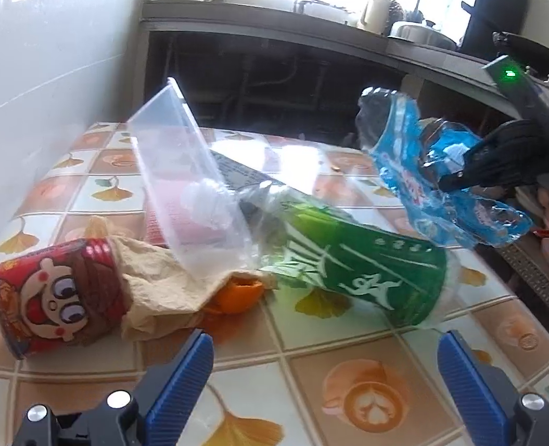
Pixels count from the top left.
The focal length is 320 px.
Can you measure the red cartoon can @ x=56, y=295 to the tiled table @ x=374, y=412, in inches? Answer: ~8.7 inches
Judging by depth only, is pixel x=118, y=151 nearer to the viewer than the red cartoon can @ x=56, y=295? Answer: no
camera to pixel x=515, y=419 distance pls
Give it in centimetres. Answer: ~5.2 centimetres
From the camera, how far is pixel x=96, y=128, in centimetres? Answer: ~57.8 centimetres
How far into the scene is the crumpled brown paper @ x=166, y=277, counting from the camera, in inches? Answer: ~8.5 inches
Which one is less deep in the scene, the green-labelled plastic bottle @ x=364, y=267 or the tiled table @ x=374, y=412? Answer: the tiled table
